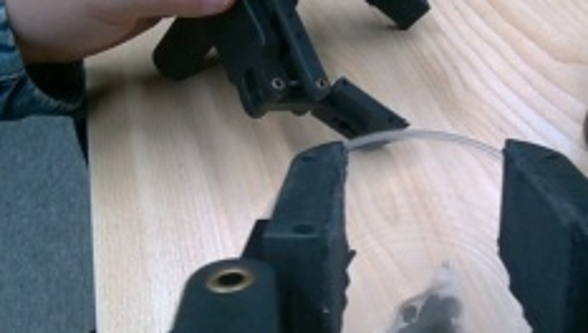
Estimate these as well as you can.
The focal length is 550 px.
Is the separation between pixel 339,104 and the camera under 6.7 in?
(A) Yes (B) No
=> (B)
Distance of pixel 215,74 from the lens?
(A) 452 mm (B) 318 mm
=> (B)
